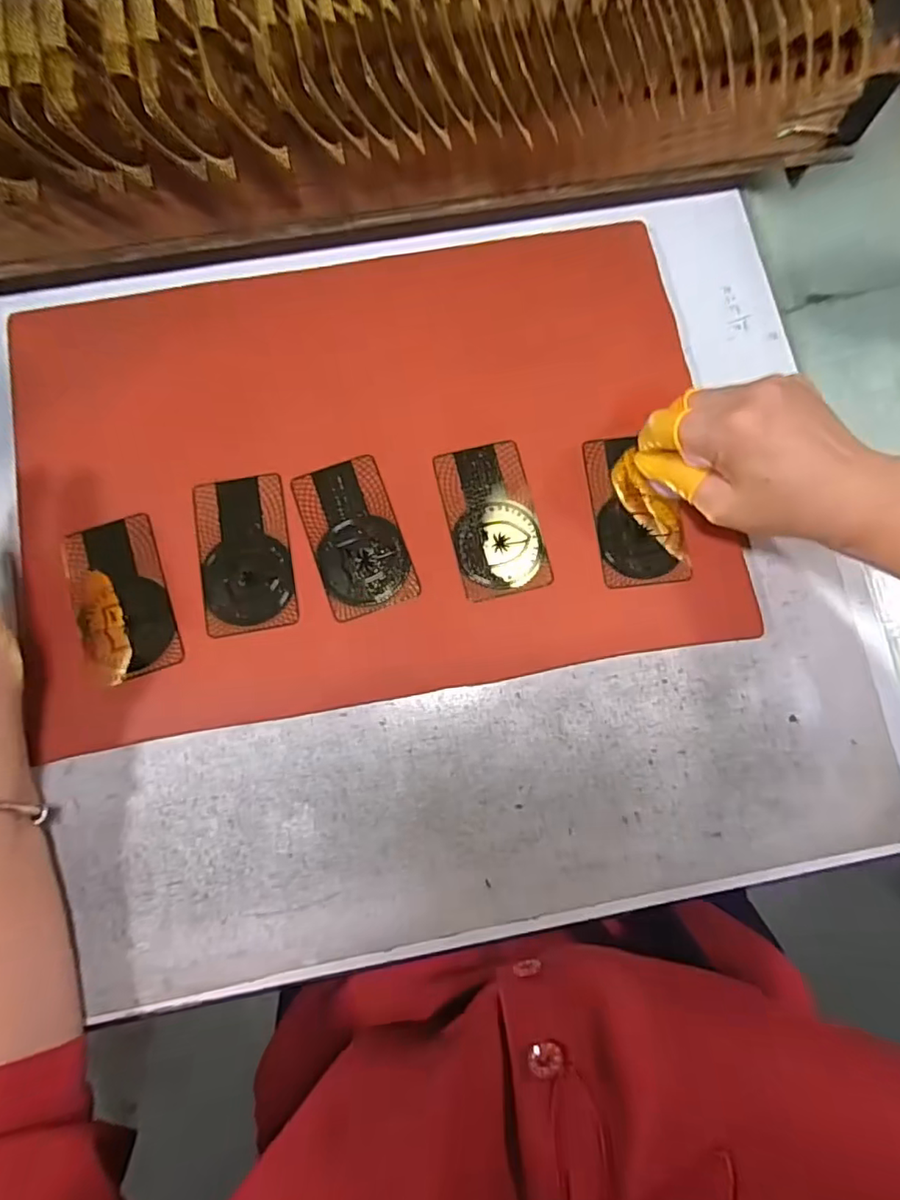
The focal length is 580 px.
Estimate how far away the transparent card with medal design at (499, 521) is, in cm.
31.7
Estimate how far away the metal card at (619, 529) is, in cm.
32.3
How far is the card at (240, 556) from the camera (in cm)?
31.0
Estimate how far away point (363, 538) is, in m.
0.312
